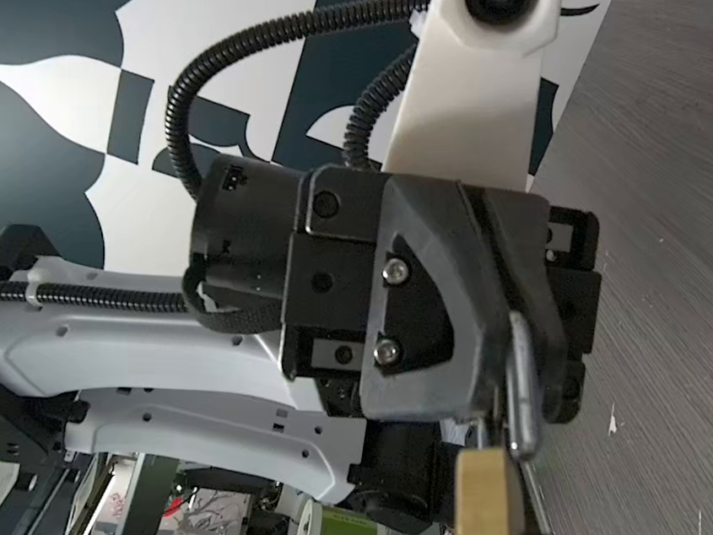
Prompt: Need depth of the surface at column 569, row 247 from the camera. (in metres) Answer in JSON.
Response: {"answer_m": 0.186}

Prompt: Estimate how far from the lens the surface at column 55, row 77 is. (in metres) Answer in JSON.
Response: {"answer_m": 0.676}

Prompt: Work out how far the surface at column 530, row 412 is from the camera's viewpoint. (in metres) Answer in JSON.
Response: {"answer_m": 0.092}

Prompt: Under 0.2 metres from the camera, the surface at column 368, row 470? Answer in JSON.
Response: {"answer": false}

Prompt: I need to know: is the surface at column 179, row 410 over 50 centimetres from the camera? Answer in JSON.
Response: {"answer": false}

